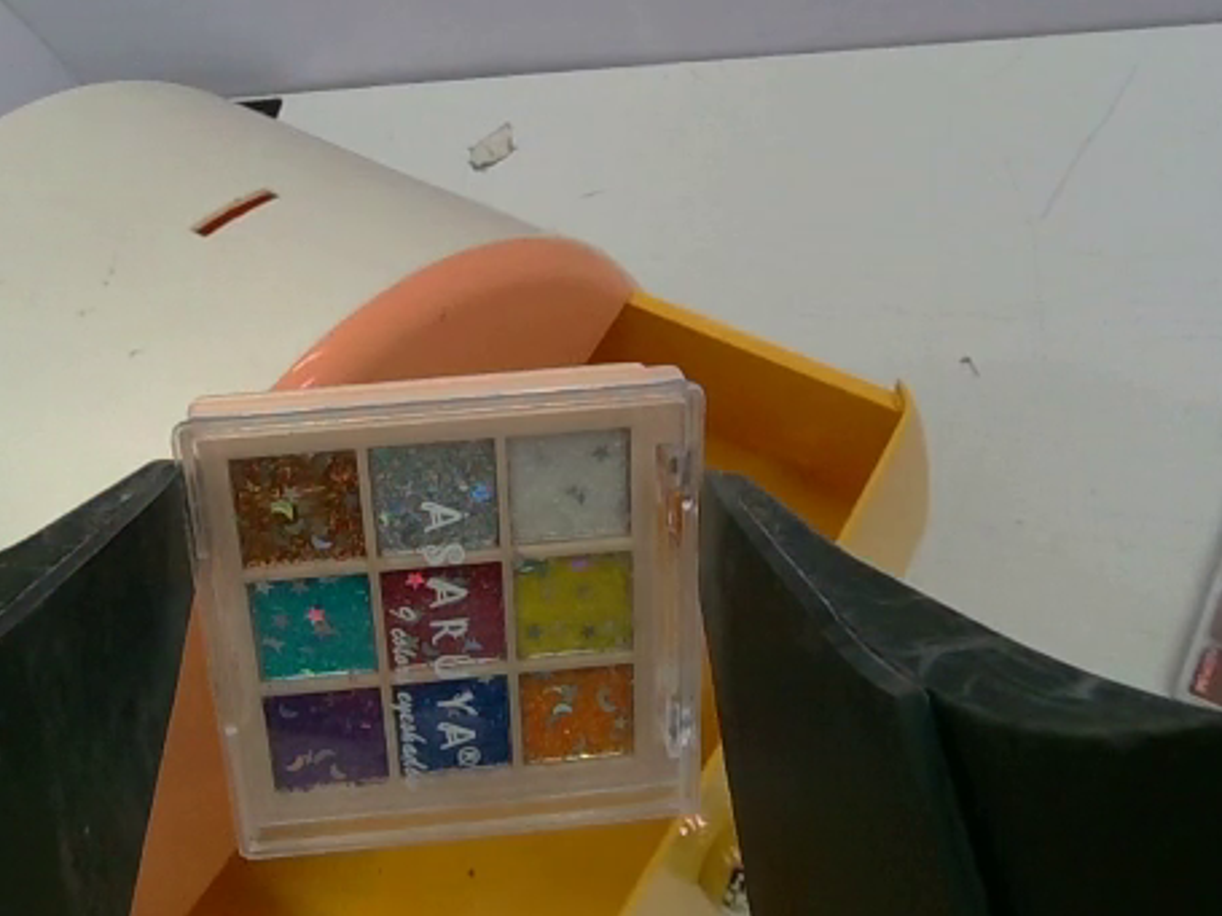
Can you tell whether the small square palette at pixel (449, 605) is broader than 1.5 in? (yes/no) yes
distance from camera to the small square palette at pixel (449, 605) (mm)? about 145 mm
